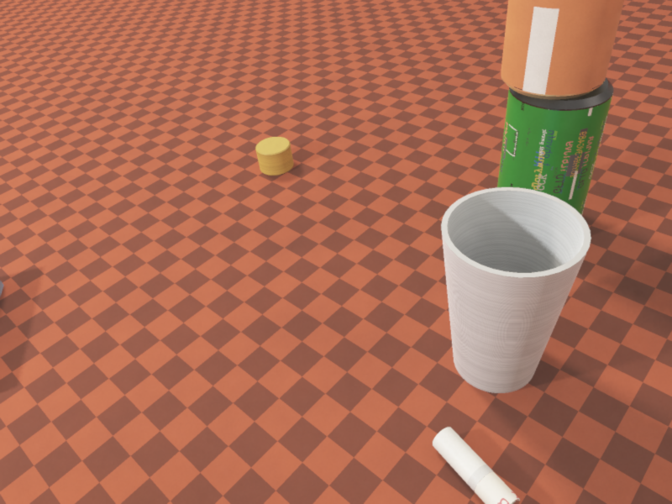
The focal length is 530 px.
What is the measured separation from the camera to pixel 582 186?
0.38 m

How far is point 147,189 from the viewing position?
53.8 cm

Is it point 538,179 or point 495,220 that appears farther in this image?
point 538,179

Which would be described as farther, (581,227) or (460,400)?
(460,400)

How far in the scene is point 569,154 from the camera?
0.36 meters

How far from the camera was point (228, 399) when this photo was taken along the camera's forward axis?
34.0 centimetres

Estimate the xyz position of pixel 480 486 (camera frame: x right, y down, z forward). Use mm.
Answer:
(74, 119, 271)

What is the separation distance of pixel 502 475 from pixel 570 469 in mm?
36

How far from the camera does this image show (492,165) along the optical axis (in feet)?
1.67

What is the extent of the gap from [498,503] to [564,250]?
134 mm

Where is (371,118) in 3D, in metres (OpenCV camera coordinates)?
(0.040, -0.151, 0.603)

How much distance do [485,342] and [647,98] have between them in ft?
1.44

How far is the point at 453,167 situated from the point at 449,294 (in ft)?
0.81

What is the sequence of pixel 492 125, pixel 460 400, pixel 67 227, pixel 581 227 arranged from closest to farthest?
pixel 581 227 < pixel 460 400 < pixel 67 227 < pixel 492 125

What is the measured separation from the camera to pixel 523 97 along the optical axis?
352mm

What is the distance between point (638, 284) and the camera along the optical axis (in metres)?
0.38

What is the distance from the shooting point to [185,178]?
1.794ft
